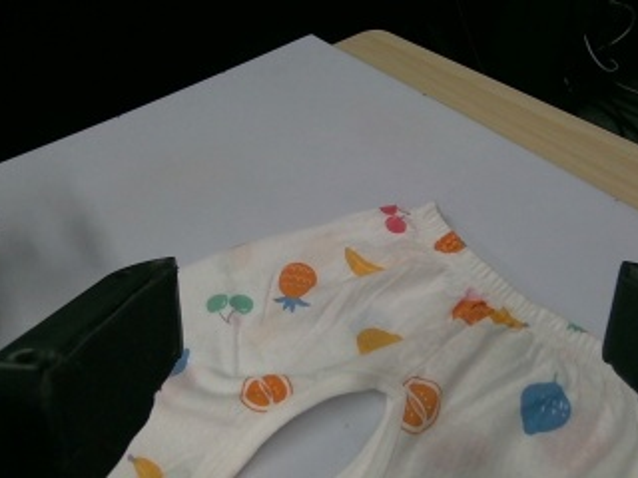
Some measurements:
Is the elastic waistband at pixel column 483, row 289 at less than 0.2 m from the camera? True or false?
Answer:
false
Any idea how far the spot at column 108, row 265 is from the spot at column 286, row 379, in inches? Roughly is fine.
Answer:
roughly 7 in
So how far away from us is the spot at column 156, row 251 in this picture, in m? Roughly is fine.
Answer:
roughly 0.33 m
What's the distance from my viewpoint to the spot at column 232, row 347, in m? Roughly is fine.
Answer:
roughly 0.26 m
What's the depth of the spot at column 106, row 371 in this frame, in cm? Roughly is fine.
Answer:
roughly 7 cm
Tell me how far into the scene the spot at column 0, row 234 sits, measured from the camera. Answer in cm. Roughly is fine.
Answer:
roughly 37 cm
